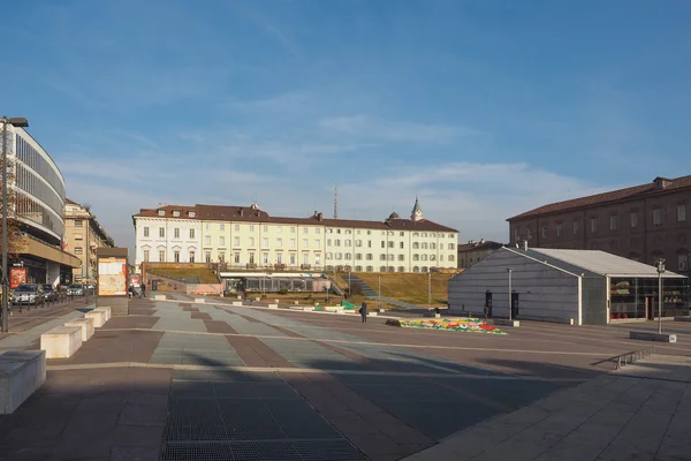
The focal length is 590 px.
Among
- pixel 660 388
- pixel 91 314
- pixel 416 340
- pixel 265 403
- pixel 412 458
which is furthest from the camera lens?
pixel 416 340

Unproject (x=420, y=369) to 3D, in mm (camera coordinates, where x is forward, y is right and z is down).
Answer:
(18219, 2320, 4269)

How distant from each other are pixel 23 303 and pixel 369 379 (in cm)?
3964

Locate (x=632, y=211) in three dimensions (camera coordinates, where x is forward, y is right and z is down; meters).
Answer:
(78.81, 38.23, -2.53)

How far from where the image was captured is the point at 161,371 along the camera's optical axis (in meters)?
14.3

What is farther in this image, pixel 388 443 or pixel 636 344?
pixel 636 344

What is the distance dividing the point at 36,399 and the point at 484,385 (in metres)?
10.7

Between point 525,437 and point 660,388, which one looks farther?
point 660,388

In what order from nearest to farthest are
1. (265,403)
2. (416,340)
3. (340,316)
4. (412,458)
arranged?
(412,458), (265,403), (416,340), (340,316)

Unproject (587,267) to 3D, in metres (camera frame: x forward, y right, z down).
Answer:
(51.25, 20.98, 3.24)

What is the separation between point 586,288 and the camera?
159ft

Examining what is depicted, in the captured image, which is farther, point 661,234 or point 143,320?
point 661,234

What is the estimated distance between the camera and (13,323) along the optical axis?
28.5m

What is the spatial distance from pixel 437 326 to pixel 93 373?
95.8 ft

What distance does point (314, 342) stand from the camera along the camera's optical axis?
24.0m

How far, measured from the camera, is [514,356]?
926 inches

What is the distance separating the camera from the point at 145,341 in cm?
1972

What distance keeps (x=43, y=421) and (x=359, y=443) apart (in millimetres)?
5120

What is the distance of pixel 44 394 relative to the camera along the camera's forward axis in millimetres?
11344

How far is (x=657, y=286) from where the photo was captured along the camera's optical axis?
53.9 m

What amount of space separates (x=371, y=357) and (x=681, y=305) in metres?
46.7

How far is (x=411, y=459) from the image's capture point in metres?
8.90

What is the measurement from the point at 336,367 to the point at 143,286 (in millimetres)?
49640
